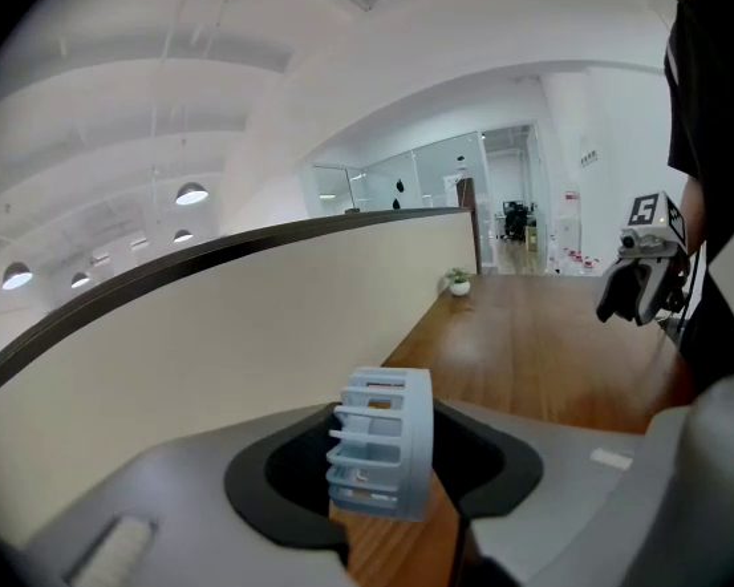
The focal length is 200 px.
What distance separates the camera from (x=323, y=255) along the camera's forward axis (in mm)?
277

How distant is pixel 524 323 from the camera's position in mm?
360

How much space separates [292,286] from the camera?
9.46 inches

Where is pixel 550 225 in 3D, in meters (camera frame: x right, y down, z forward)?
(2.486, -0.990, 2.064)

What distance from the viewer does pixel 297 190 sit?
9.476ft

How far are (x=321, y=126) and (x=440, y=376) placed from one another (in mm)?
2943

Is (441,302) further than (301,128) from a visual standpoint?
No

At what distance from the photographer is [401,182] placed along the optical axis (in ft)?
12.217

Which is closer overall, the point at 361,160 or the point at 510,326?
the point at 510,326

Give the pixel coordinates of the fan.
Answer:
[384,442]

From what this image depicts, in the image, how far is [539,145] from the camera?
79.32 inches

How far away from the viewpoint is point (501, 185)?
357.9 cm

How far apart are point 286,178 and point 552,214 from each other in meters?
3.969

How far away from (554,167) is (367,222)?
3638 mm

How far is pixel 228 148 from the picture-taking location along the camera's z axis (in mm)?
3114

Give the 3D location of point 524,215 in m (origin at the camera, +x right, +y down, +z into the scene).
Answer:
(3.467, -1.797, 3.569)

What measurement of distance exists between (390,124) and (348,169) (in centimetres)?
126.1

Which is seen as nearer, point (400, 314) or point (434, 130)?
point (400, 314)
